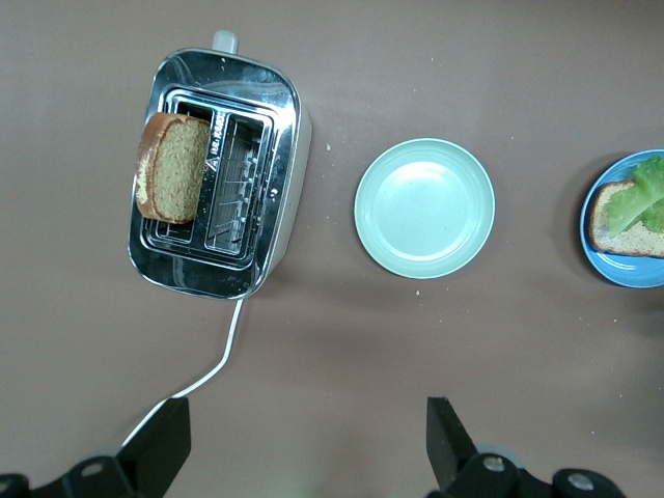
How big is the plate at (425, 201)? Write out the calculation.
Physical size ~ 19.9 cm
Edge pixels: (374, 259), (474, 158)
Size in pixels = sqrt((474 - 374)**2 + (259 - 158)**2) = 142 px
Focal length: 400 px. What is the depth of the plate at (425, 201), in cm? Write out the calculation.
Distance from the camera = focal length * physical size / size in pixels = 400 * 19.9 / 142 = 56.1 cm
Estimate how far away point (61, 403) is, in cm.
64.9
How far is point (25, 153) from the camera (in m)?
0.581
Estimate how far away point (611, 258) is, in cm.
59.6
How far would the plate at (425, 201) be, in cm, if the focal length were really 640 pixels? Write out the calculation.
Distance from the camera = focal length * physical size / size in pixels = 640 * 19.9 / 142 = 89.7 cm
